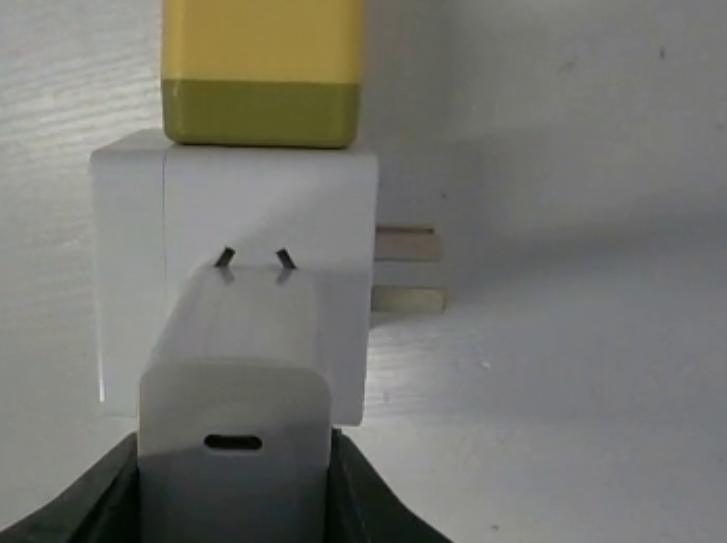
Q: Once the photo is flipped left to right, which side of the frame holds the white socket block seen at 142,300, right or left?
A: right
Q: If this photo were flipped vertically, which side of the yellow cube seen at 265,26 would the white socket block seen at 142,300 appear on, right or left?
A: left
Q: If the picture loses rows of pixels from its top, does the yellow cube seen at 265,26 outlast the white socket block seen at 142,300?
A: no
